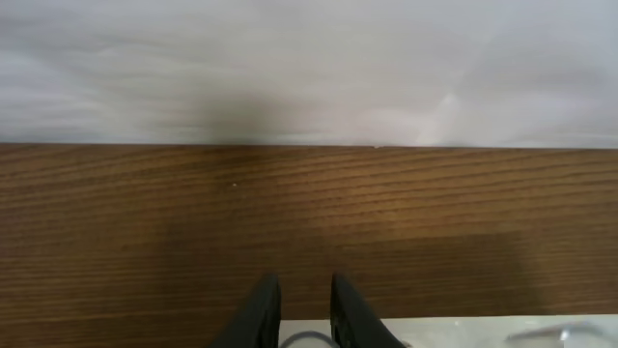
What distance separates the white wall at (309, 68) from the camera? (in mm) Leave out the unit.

193

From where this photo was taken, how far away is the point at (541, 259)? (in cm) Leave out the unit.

22.0

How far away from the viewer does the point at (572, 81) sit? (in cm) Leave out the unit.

21.2

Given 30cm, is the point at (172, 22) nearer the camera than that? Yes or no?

yes

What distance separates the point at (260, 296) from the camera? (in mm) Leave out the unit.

78

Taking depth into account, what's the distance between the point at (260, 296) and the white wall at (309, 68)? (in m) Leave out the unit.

0.150

